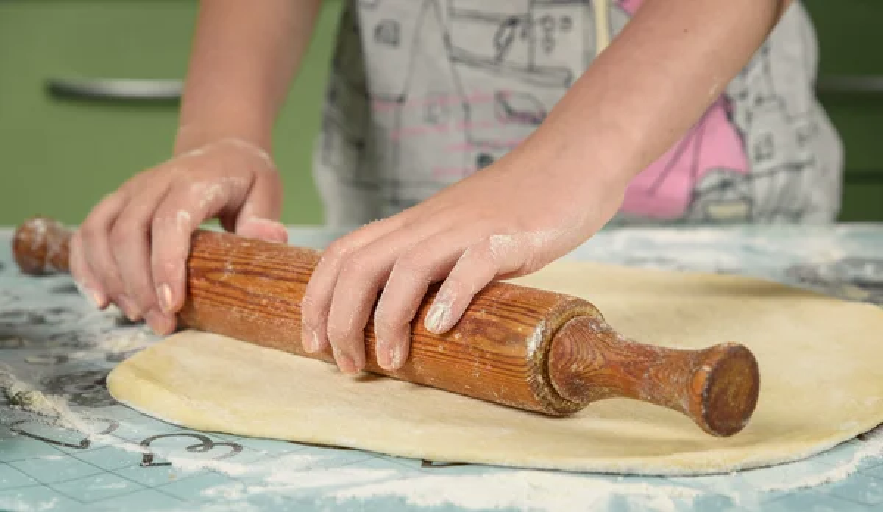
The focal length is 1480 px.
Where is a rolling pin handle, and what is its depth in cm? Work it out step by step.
Location: (655, 374)
Opposite edges: (549, 352), (757, 396)
Apparent size = sqrt((757 - 549)**2 + (396 - 352)**2) = 213 px
Physical size ~ 8.8 cm
Depth = focal length * physical size / apparent size = 1480 * 8.8 / 213 = 61.1 cm
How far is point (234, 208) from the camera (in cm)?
88.2
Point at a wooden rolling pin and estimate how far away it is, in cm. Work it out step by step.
Location: (461, 359)
Opposite edges: (13, 242), (755, 400)
Apparent size = sqrt((755 - 13)**2 + (400 - 242)**2) = 759 px
Physical size ~ 33.5 cm
Depth = focal length * physical size / apparent size = 1480 * 33.5 / 759 = 65.3 cm
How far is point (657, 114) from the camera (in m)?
0.738
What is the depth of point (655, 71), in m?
0.740
